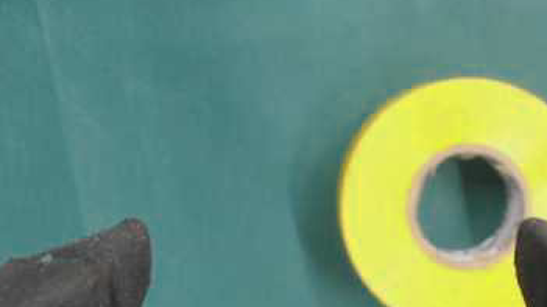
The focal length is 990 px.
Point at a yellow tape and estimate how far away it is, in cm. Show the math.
Pixel: (449, 292)
Opposite edges: (383, 302), (538, 99)
Size in the image = √((538 - 383)² + (302 - 99)²) = 255 px
Actual size ≈ 7.5 cm
Depth = focal length · actual size / size in the image = 990 · 7.5 / 255 = 29.1 cm
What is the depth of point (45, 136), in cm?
30.1
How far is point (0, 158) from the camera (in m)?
0.30
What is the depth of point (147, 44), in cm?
30.1
